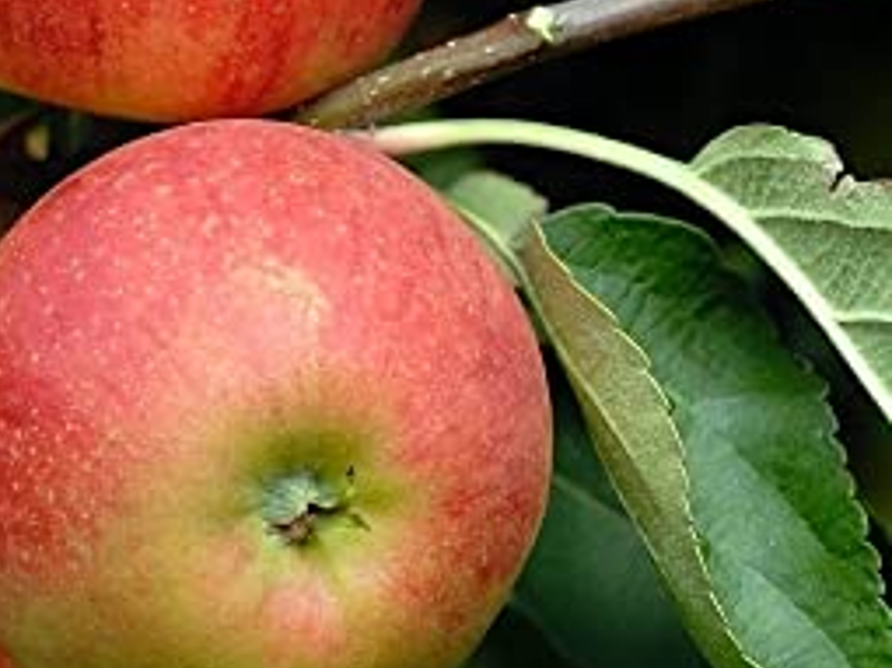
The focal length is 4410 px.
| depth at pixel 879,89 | 60.9 cm |
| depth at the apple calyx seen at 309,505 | 47.2 cm |
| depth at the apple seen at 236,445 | 47.0 cm |
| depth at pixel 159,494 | 47.0 cm |
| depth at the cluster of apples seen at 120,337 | 47.4 cm |
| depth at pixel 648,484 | 48.8 cm |
